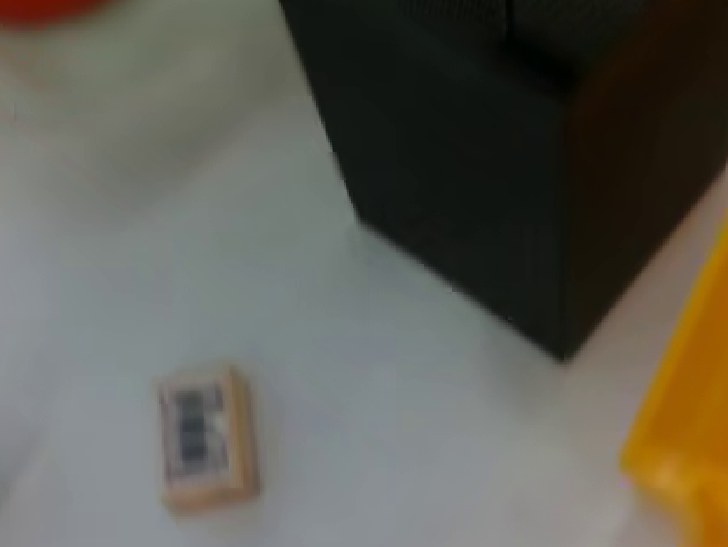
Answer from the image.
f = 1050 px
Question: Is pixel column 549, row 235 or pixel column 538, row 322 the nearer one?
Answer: pixel column 549, row 235

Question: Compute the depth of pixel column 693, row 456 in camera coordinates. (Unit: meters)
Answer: 0.185 meters

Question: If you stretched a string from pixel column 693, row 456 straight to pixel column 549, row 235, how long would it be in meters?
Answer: 0.050 meters

